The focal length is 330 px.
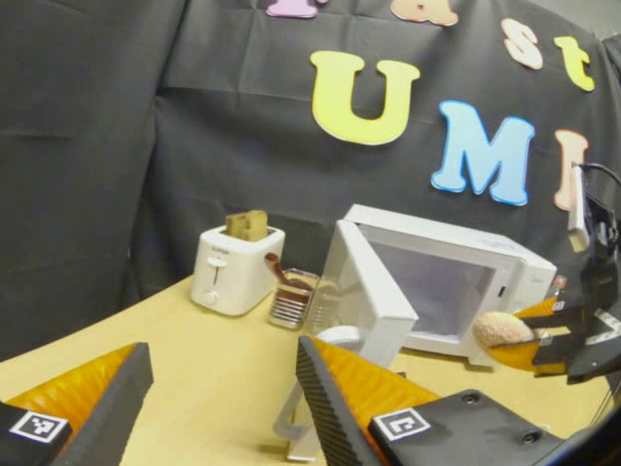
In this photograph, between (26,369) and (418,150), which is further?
(418,150)

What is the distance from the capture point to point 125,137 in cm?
77.0

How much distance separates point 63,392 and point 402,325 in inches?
7.78

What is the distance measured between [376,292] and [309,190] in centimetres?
76.1

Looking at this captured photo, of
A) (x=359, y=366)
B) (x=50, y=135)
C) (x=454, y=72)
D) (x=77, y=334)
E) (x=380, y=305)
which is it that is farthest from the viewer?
(x=454, y=72)

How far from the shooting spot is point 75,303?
734 millimetres

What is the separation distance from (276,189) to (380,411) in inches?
36.27

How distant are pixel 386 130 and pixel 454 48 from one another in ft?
1.493

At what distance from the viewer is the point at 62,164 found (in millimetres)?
584

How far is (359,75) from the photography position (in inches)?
36.50

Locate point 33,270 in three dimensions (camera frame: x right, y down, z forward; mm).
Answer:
(-676, 132, 570)

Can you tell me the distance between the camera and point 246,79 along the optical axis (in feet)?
2.979

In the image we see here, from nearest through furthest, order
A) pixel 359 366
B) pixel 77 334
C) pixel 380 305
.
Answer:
pixel 359 366 < pixel 380 305 < pixel 77 334

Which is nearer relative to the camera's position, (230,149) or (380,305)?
(380,305)

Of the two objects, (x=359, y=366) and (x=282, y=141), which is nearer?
(x=359, y=366)

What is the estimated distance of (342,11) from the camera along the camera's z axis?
0.877 m

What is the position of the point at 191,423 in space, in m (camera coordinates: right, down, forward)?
(-0.127, 0.281, 0.318)

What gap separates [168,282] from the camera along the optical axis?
1066mm

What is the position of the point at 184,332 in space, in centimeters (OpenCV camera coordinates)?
(-21.7, 21.3, 52.4)

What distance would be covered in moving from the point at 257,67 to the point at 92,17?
1.833 ft

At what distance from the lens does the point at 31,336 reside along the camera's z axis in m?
0.582

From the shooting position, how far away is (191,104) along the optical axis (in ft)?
2.950

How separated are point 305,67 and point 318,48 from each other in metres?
0.099
